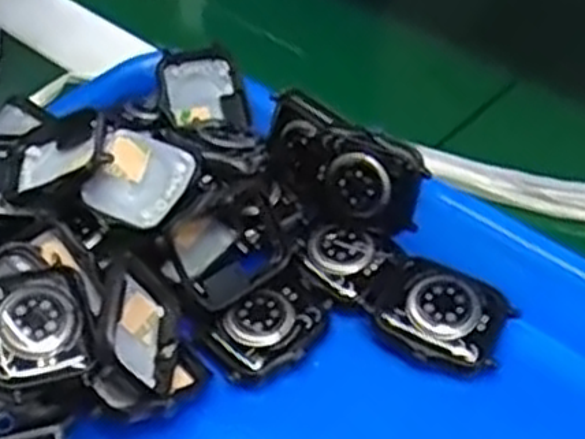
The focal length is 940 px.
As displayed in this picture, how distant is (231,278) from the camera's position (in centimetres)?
34.4

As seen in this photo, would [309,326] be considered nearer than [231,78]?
Yes

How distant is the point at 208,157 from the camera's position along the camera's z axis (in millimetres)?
349

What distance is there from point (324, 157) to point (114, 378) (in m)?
0.114

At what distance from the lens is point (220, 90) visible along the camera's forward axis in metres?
0.397

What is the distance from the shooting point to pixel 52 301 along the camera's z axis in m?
0.304

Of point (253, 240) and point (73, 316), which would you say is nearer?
point (73, 316)

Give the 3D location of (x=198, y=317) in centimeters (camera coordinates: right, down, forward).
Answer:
(-3.4, 3.5, 33.8)

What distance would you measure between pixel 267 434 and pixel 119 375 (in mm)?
53

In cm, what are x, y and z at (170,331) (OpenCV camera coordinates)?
(-4.4, 4.0, 33.5)

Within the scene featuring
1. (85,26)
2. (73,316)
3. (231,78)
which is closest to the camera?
(73,316)

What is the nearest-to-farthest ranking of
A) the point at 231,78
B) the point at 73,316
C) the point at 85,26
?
the point at 73,316, the point at 231,78, the point at 85,26

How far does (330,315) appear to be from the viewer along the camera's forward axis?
344 millimetres

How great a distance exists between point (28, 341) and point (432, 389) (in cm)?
13.7

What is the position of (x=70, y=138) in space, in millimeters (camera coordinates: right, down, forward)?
(-87, -32, 362)

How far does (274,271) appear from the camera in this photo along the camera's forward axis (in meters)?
0.350

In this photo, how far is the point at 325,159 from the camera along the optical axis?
355mm

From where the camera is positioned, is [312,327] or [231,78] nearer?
[312,327]

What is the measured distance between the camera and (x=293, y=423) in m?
0.321

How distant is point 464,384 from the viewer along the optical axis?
328 millimetres

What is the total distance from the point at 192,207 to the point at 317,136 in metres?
0.059

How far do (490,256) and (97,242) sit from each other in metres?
0.143

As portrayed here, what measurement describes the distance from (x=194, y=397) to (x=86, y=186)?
3.48 inches
